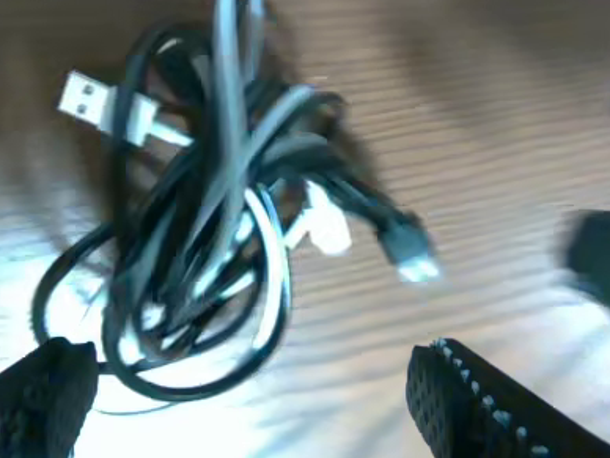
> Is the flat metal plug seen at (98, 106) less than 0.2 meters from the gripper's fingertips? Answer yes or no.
Yes.
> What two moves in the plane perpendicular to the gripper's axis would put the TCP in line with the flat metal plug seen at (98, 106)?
Left by 0.045 meters / up by 0.028 meters.
